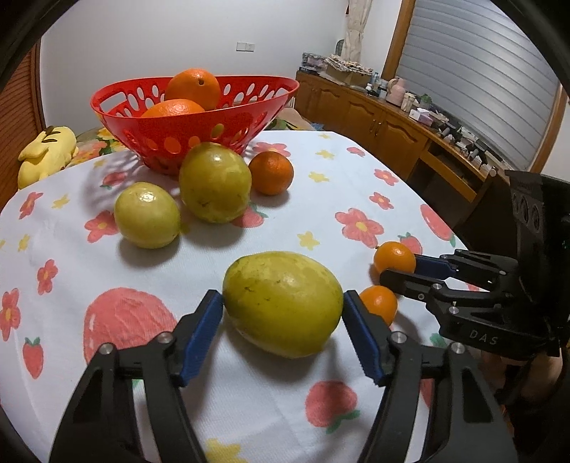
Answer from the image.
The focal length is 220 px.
Question: hey which is further back, pixel (x=142, y=79) or pixel (x=422, y=121)
Answer in a sentence.
Answer: Pixel (x=422, y=121) is further away.

Question: please estimate depth for pixel (x=328, y=274)
In millimetres, please. Answer in a sentence.
Answer: The depth is 106 mm.

Question: How far into the scene is pixel (x=138, y=338), counting from the camera? In millimetres, please. Answer in a sentence.
Answer: I'd say 105 mm.

Question: Quick one: depth of pixel (x=146, y=198)? In millimetres, please. Tell me briefly.
Answer: Close to 127 mm.

Question: Could you estimate how far pixel (x=271, y=308) is from the camera? In millimetres, please. Tell me briefly.
Answer: 91 mm, roughly.

Question: Distance of pixel (x=130, y=269) from the lens? In millimetres, please. Tell me briefly.
Answer: Maybe 135 mm.

